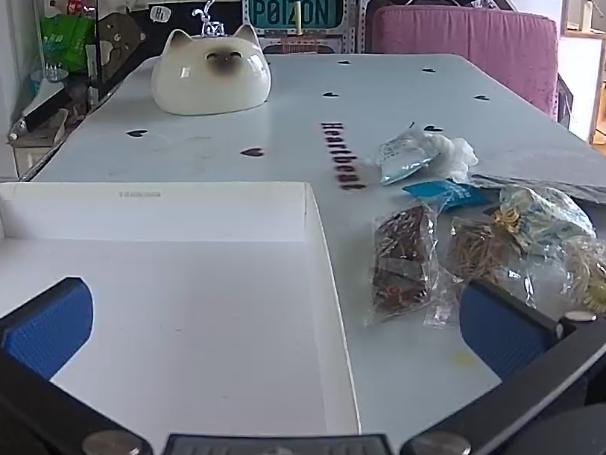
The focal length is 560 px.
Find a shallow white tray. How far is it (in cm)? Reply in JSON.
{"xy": [217, 331], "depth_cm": 33.2}
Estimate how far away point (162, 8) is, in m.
2.10
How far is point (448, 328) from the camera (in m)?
0.33
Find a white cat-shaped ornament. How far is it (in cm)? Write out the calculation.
Position in the image: (200, 75)
Endpoints: (152, 75), (268, 66)
Apparent span = √((268 − 152)² + (75 − 66)²) = 116 px
Real span ≈ 17.0 cm
Depth = focal length × real span ÷ apparent span = 560 × 17.0 ÷ 116 = 82.1 cm
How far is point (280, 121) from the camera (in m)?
0.76
